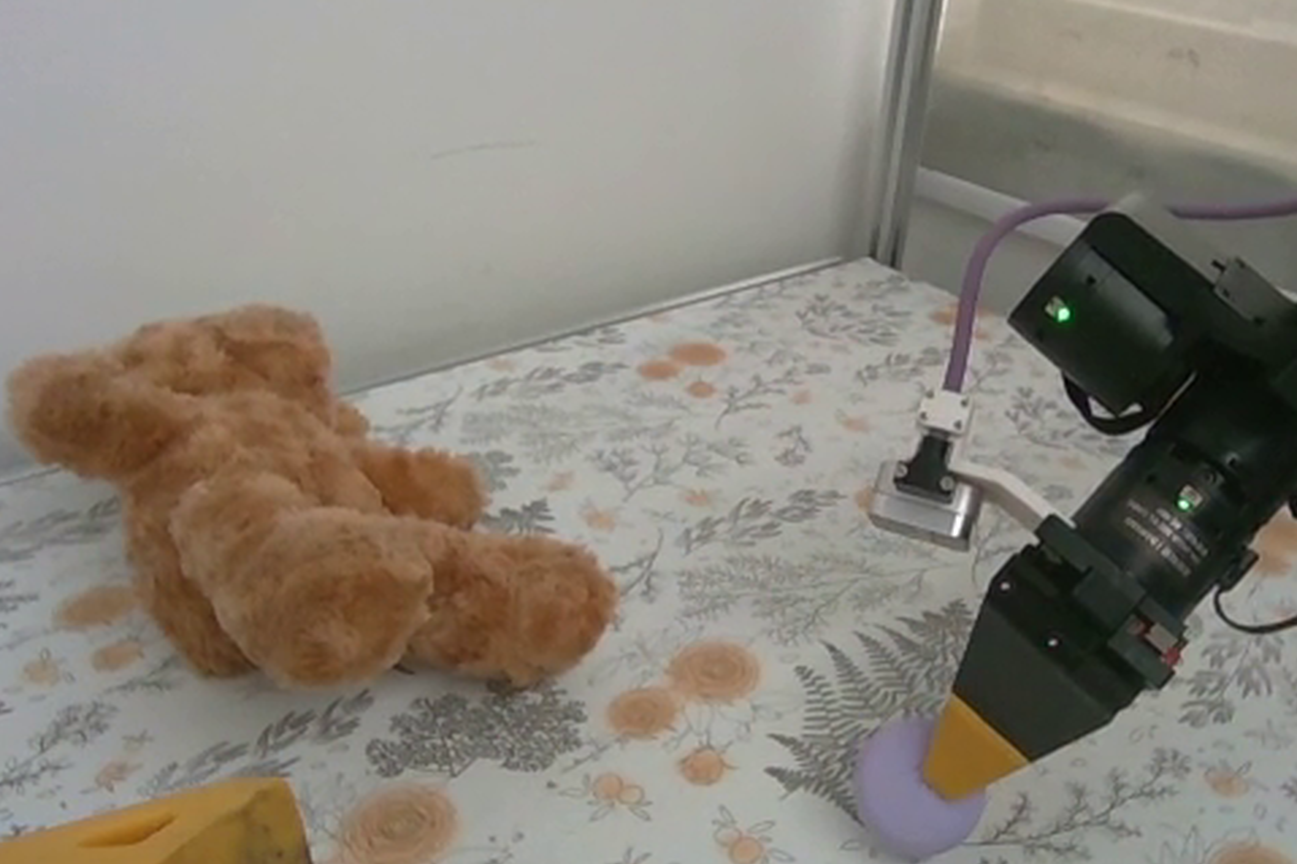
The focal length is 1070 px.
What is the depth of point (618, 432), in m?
0.658
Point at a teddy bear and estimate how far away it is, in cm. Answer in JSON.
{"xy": [307, 551], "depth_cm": 35.9}
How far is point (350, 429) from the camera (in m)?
0.590
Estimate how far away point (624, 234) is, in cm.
84.0
